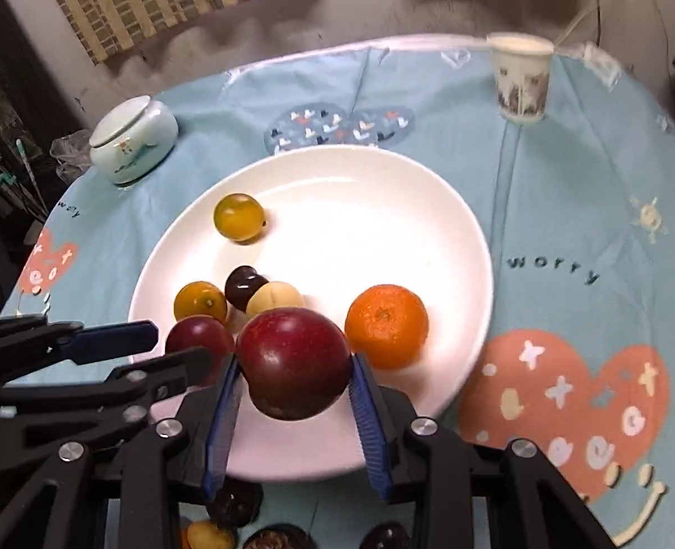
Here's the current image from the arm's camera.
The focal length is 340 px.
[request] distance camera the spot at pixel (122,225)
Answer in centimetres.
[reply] Looking through the camera, the spot at pixel (122,225) is about 35.0 centimetres away.
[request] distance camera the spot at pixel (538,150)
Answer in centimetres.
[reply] Looking through the camera, the spot at pixel (538,150) is about 26.7 centimetres away.
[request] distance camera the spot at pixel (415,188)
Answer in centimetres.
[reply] Looking through the camera, the spot at pixel (415,188) is about 24.4 centimetres away.
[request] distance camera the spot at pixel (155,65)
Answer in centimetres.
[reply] Looking through the camera, the spot at pixel (155,65) is about 93.8 centimetres away.
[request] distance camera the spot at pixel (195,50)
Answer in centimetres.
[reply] Looking through the camera, the spot at pixel (195,50) is about 89.3 centimetres away.
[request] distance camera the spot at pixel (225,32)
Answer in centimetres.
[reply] Looking through the camera, the spot at pixel (225,32) is about 83.8 centimetres away.
